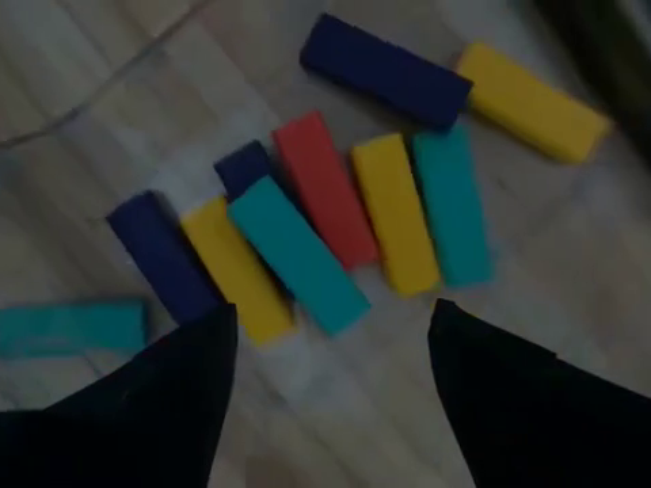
Aligning the TCP with the long dark purple block at (347, 54) requires a shift to the right.
Aligning the TCP with the yellow block at (552, 121) requires a shift to the right.
In image space, the end effector points at the yellow block at (552, 121) after moving up.
Aligning the fingers with the long dark purple block at (347, 54), as seen in the wrist camera, takes a vertical move of sixty-six millimetres up.
